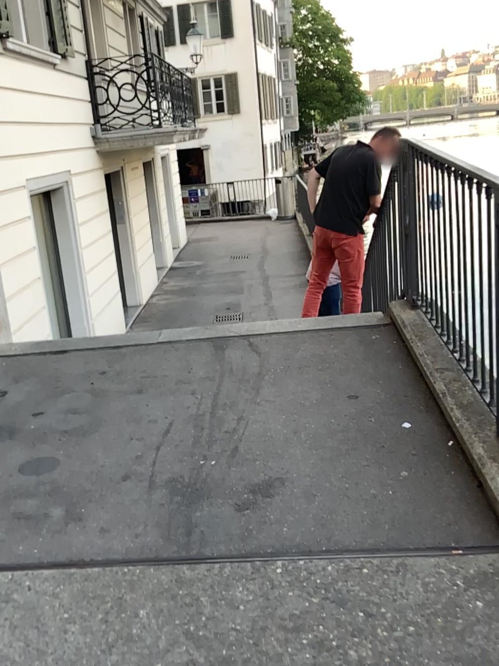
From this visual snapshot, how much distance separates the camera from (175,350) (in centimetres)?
492

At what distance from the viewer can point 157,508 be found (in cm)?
312

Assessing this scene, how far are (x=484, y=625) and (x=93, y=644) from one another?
3.75 ft

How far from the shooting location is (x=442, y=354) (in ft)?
13.0

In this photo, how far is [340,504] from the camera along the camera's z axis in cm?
307

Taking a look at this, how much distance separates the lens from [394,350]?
468 cm

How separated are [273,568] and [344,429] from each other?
1116 mm

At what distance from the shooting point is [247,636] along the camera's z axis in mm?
2340

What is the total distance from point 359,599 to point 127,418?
180 cm

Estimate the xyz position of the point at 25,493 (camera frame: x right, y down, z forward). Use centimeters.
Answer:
(-94, 67, 330)

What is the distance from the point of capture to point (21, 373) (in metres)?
4.82

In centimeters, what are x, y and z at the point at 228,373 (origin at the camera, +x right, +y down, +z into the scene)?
(-12, 22, 446)

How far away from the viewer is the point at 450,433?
362cm

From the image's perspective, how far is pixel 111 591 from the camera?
2.61 meters

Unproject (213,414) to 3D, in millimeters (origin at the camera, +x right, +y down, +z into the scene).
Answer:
(-178, 403, 3937)
